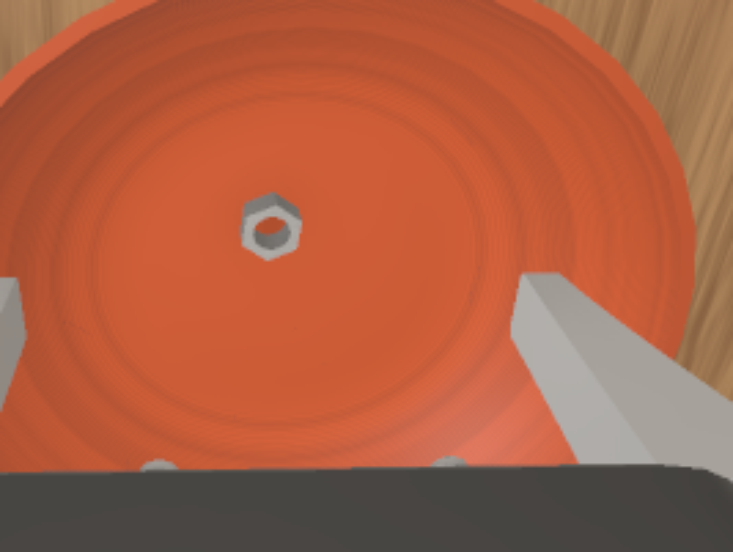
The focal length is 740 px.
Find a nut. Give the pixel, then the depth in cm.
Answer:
(281, 234), 17.4 cm

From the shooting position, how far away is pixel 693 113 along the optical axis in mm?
187

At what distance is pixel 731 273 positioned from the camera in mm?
217

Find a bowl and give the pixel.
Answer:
[385,177]

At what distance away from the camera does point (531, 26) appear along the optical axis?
0.132 metres

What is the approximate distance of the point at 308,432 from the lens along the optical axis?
0.692ft

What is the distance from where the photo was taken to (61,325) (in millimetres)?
172

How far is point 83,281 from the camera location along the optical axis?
17.0 cm

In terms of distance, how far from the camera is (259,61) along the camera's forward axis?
0.145 m
